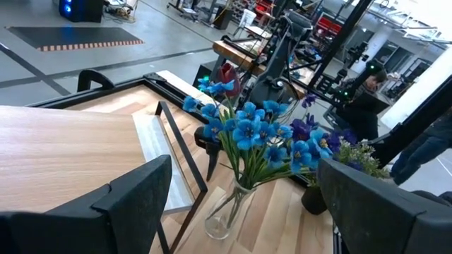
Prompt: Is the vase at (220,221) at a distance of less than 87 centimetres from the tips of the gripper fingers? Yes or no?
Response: Yes.

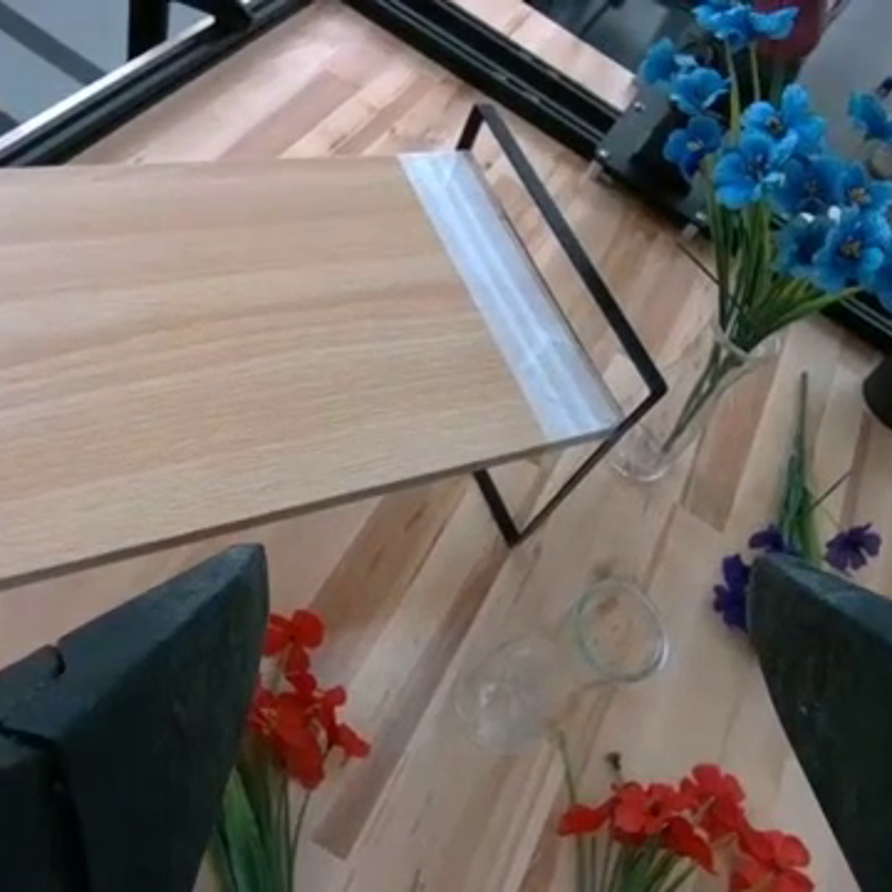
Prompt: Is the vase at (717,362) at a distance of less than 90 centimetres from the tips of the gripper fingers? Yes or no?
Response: Yes.

